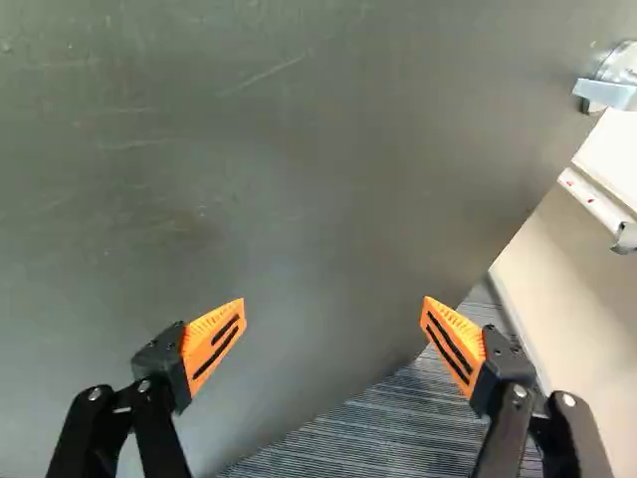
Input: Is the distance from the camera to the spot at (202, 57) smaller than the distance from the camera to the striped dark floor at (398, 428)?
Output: yes
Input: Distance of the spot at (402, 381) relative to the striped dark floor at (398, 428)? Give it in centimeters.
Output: 15.5 cm
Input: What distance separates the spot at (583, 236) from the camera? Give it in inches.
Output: 33.3 in
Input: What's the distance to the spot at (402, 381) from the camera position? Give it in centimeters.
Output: 92.2 cm
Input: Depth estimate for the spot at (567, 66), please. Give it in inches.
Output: 9.2 in
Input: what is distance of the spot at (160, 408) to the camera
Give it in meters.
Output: 0.095 m
